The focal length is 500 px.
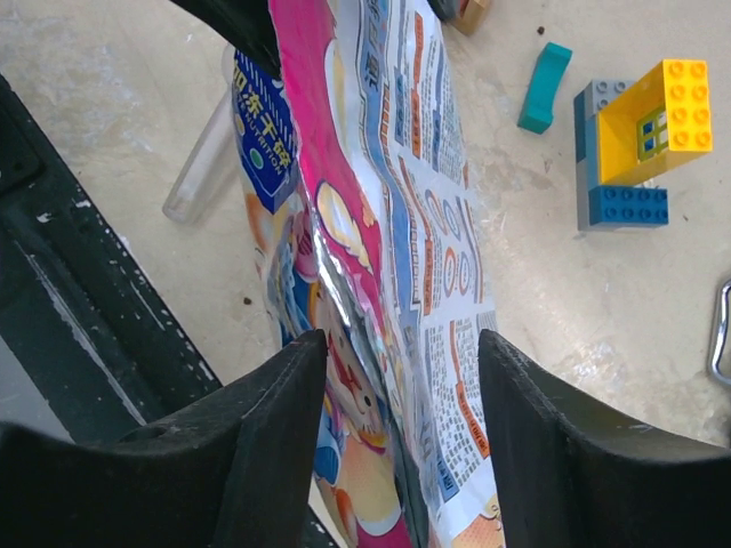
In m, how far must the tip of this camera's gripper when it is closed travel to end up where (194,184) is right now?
0.316

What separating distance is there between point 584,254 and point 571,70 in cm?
17.8

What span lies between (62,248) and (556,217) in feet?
1.384

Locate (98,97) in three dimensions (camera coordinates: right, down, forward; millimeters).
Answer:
(-223, -148, 435)

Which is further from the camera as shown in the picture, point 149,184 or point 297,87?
point 149,184

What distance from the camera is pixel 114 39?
1.444ft

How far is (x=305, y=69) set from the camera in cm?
13.5

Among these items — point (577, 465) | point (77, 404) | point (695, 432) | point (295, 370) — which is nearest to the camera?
point (577, 465)

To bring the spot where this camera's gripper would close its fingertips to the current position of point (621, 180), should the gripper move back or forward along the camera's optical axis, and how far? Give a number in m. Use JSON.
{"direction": "forward", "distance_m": 0.248}

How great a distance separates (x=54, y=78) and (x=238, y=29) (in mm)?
371

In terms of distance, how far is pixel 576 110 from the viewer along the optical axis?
0.450 meters

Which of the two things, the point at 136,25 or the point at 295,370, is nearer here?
the point at 295,370

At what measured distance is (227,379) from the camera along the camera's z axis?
417 mm

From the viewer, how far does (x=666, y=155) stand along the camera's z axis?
0.328 meters

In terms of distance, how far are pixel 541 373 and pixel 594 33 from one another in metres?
0.477

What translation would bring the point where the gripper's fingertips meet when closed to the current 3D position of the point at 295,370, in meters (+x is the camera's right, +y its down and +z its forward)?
(-0.026, -0.007, -0.035)

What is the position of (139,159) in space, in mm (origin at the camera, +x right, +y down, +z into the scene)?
(-188, -96, 431)

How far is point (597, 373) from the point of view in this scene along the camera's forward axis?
433mm

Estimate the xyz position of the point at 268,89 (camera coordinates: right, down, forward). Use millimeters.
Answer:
(-44, -85, 234)

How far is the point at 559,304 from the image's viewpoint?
0.437 metres

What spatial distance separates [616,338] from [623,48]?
283 mm

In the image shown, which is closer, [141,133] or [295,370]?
[295,370]

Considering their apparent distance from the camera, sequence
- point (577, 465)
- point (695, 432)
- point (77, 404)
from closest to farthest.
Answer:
point (577, 465)
point (77, 404)
point (695, 432)

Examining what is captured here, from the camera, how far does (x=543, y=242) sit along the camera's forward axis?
44.2 centimetres

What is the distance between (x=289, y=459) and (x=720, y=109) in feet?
1.818

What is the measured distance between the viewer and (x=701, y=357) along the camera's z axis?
0.439 meters

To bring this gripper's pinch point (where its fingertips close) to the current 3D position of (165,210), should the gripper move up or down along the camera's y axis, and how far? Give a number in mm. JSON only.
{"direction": "up", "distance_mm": 79}
